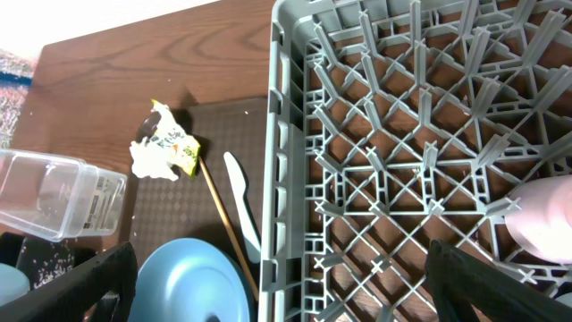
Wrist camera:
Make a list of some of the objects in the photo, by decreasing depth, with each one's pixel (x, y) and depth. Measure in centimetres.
1. clear plastic container: [53, 198], 61.7 cm
2. crumpled yellow white wrapper: [170, 145], 49.4 cm
3. dark gray placemat: [165, 210], 48.5 cm
4. white plastic knife: [237, 177], 43.6 cm
5. wooden chopstick: [223, 216], 43.0 cm
6. blue bowl: [184, 279], 42.9 cm
7. gray dish rack: [387, 119], 36.4 cm
8. pink cup: [542, 226], 21.1 cm

